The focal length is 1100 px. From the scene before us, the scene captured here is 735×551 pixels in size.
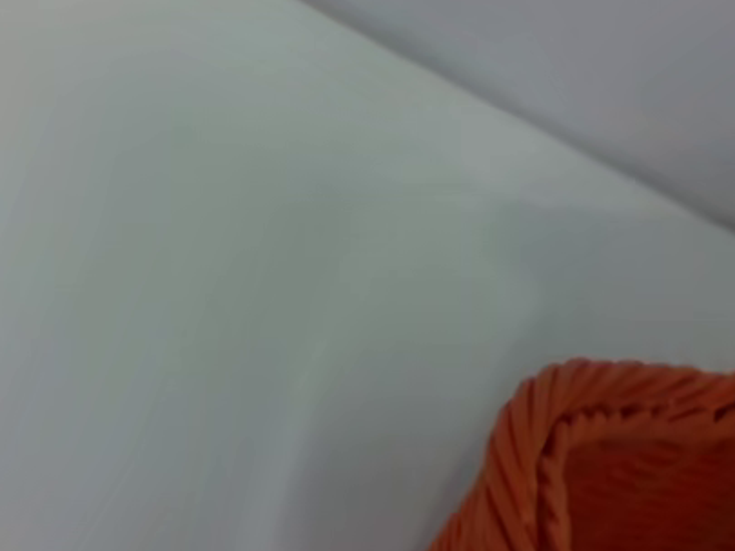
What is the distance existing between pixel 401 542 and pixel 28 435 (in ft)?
0.357

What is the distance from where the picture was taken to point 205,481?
0.291m

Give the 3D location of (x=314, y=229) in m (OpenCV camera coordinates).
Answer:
(-0.017, -0.015, 0.348)

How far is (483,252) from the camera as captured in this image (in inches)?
14.95

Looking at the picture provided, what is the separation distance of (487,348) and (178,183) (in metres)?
0.113

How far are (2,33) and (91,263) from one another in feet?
0.254

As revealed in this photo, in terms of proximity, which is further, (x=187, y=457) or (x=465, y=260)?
(x=465, y=260)

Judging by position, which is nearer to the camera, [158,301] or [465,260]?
[158,301]

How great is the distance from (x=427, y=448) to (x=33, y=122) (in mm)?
150

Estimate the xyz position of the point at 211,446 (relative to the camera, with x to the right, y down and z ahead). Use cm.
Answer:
(-4.2, 4.7, 29.6)

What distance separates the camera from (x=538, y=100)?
1.335ft

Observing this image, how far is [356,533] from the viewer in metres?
0.306

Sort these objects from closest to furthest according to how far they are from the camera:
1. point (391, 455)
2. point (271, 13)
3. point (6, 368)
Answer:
1. point (6, 368)
2. point (391, 455)
3. point (271, 13)

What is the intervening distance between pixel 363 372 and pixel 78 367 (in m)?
0.088

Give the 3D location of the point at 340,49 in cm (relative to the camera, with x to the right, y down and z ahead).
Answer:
(-1.0, -7.9, 39.0)

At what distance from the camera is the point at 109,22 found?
13.56 inches

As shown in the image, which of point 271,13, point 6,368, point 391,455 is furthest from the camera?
point 271,13

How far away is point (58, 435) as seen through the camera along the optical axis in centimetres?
27.6

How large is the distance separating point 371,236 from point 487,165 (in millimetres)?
64

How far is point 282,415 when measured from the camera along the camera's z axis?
31.1cm

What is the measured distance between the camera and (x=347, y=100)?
0.380 m

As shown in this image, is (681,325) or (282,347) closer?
(282,347)

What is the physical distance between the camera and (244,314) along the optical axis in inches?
12.63
